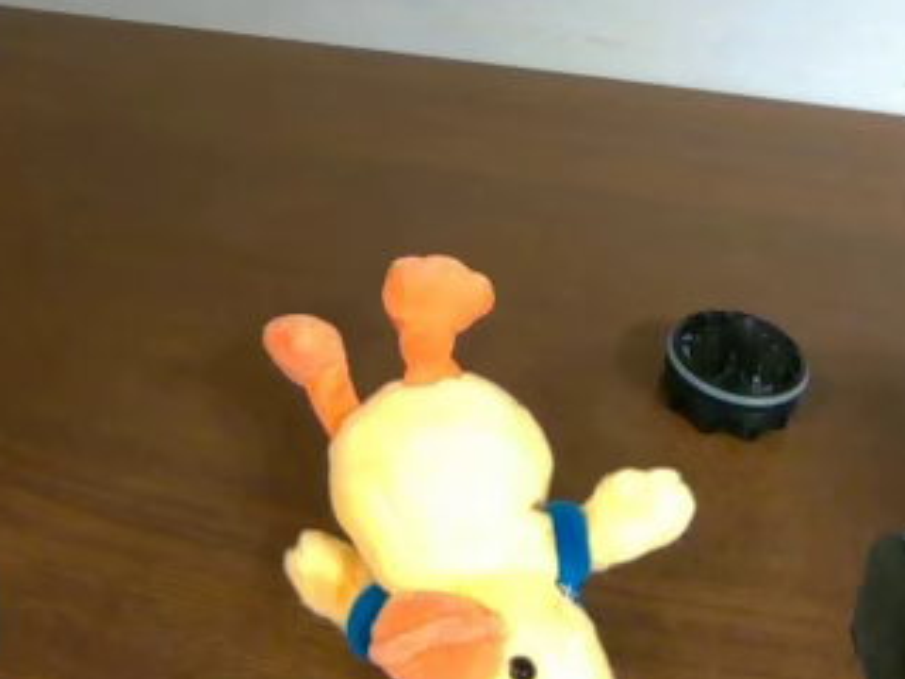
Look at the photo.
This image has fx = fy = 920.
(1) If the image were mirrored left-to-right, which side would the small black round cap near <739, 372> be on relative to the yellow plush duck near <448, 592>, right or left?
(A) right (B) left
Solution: (B)
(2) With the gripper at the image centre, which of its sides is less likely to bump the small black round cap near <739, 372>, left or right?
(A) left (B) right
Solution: (A)
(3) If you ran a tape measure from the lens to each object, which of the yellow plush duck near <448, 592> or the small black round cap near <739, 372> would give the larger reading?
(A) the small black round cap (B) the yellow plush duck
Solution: (A)
